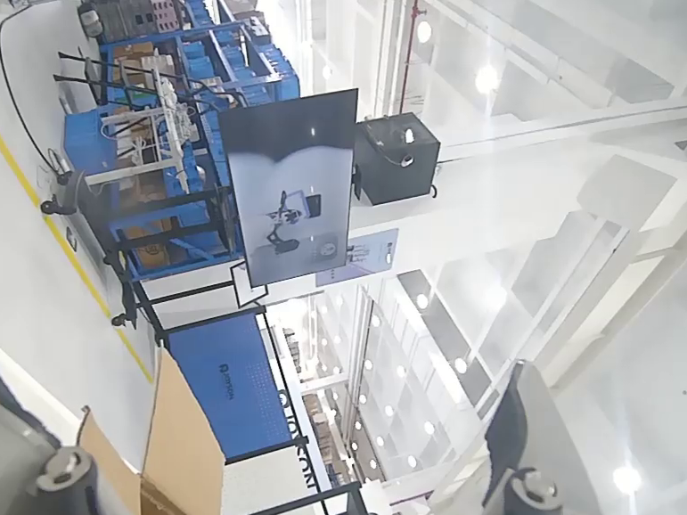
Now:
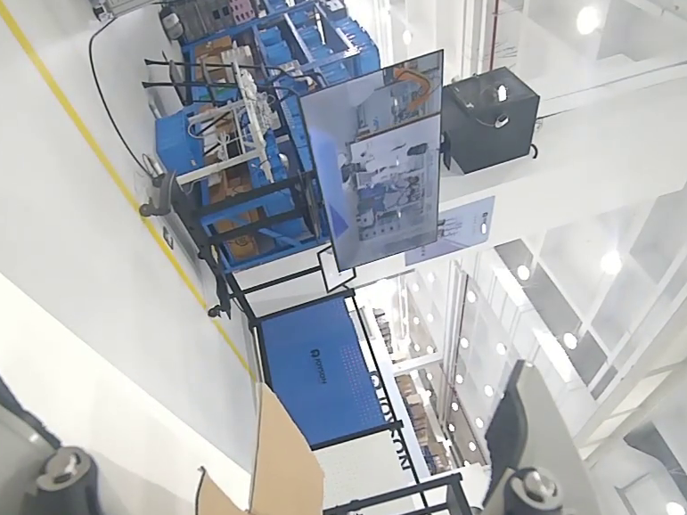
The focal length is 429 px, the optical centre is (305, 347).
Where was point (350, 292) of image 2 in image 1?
[261, 309]
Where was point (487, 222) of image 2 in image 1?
[392, 252]
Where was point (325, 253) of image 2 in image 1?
[238, 268]
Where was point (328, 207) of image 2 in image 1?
[243, 223]
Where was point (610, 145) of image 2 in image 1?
[498, 192]
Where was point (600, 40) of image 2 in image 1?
[494, 99]
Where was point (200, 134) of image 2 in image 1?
[114, 136]
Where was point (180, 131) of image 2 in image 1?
[92, 130]
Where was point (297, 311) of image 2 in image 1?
[207, 325]
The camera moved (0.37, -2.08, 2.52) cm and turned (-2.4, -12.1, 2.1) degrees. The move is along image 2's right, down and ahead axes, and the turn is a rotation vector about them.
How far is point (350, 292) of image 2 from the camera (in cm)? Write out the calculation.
Match in image 1: (261, 309)
Lens distortion: small
With the camera's turn undone = (261, 309) rotated by (2.4, 12.1, -2.1) degrees = (350, 291)
Parallax in y = 291 - 292 = -1 px, too small to triangulate
Depth by eye: about 416.7 cm
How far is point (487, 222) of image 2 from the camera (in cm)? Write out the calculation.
Match in image 1: (392, 252)
Lens distortion: small
With the camera's turn undone = (392, 252) rotated by (2.4, 12.1, -2.1) degrees = (489, 221)
Parallax in x = 489 - 487 = 2 px, too small to triangulate
Depth by eye: about 368.6 cm
